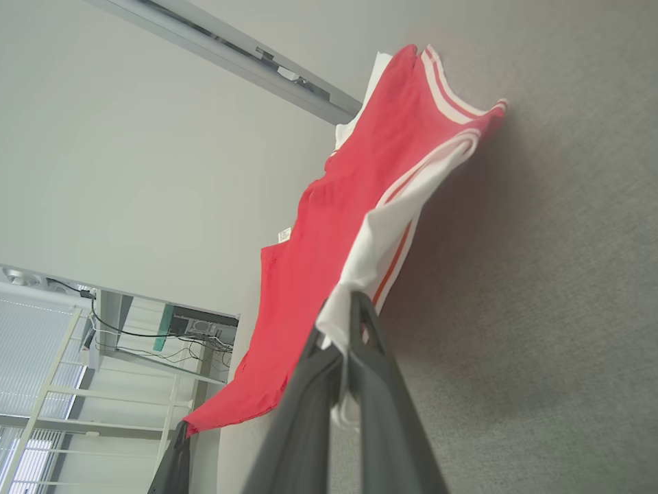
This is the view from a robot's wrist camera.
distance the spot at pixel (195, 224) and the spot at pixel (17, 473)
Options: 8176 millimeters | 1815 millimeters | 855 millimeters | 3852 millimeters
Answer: 1815 millimeters
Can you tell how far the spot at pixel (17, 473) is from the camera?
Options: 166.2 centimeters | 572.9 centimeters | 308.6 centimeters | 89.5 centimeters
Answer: 166.2 centimeters
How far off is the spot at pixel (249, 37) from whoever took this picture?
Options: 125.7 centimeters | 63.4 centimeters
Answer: 63.4 centimeters
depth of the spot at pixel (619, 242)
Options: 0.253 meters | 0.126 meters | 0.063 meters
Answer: 0.126 meters
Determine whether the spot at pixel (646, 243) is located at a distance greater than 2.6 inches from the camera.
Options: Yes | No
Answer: Yes
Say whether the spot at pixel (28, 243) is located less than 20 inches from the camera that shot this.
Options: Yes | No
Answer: No
